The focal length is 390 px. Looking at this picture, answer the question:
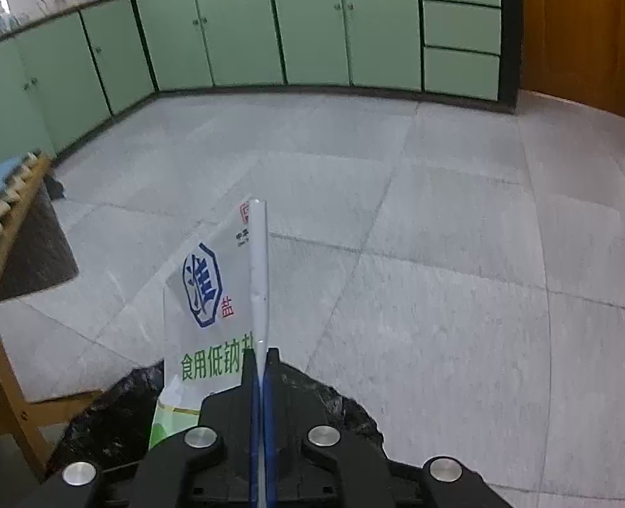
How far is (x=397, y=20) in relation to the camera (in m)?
1.528

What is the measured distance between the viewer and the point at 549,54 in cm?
171.1

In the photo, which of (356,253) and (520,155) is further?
(520,155)

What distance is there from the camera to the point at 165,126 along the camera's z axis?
1813 mm

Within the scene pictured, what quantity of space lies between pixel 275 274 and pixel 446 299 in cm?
40.4

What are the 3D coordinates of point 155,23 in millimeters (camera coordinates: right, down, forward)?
(-893, -1399, 1919)

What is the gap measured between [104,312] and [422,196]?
37.17 inches

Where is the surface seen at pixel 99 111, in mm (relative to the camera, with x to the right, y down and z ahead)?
(-1167, -816, 1852)

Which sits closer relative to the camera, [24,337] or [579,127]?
[24,337]

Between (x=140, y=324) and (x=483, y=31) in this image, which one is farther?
(x=483, y=31)

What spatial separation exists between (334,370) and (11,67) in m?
1.859

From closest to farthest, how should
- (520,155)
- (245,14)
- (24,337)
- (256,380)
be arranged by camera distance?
(256,380)
(24,337)
(520,155)
(245,14)

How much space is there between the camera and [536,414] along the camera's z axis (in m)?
0.602

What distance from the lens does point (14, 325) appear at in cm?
84.0

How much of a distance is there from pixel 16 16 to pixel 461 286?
8.754 feet

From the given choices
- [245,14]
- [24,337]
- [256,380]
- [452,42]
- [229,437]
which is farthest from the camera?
[245,14]

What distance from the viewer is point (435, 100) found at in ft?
5.668

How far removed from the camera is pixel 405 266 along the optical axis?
923 mm

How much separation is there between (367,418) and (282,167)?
1.103 m

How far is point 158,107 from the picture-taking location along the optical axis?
2.110 metres

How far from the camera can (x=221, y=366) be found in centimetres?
12.8

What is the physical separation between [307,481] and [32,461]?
1.527ft

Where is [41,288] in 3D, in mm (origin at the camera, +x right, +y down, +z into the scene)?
(-444, 56, 532)
